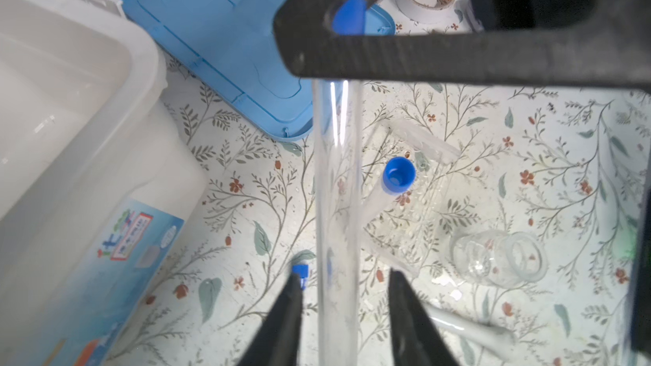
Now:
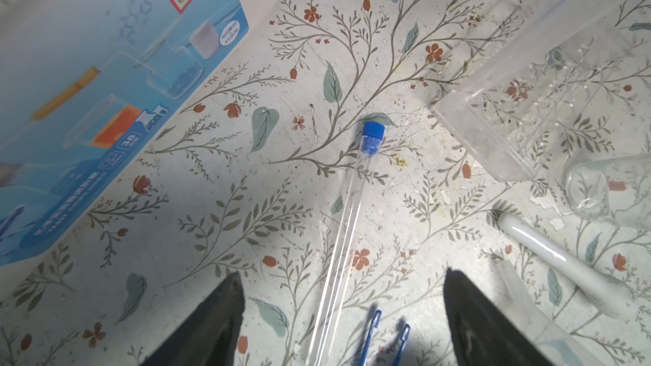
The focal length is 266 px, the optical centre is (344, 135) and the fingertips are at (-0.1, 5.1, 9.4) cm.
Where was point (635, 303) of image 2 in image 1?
[517, 345]
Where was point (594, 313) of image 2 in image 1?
[500, 362]
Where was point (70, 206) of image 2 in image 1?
out of view
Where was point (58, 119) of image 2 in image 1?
out of view
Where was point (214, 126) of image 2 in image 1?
[166, 312]
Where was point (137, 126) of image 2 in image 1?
[97, 350]
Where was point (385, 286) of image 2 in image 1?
out of view
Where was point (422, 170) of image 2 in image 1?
[345, 288]
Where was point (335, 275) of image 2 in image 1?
out of view
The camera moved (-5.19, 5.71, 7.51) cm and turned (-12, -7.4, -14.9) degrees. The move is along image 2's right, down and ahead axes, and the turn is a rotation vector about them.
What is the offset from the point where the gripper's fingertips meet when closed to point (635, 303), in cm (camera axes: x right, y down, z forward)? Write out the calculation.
Match in image 1: (517, 345)
Lens distortion: small
Without the rotation = (517, 345) rotated by (12, 7.4, 14.9) degrees = (488, 315)
Parallax in x = 488 − 635 = -147 px
Pixels from centre = 488 − 344 = 144 px
Depth = (focal length × move right − pixels from centre × move ahead) / parallax = (266 × (-5.19) − 144 × 7.51) / (-147) = (-1380.54 − 1081.44) / (-147) = -2461.98 / (-147) = 16.7 cm
Right of the camera ≈ 18.4 cm
Down from the camera ≈ 9.9 cm
From the fingertips = (right, down, depth) − fingertips = (18.4, 9.9, 16.7) − (-0.1, 5.1, 9.4) = (18.5, 4.8, 7.3) cm
Between the fingers? no
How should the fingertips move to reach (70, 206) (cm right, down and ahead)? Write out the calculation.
Match in image 1: out of view, so can't triangulate
Estimated depth ≈ 15.1 cm
Right of the camera ≈ -15.7 cm
Down from the camera ≈ 3.8 cm
From the fingertips = (right, down, depth) − fingertips = (-15.7, 3.8, 15.1) − (-0.1, 5.1, 9.4) = (-15.6, -1.3, 5.7) cm
Between the fingers? no
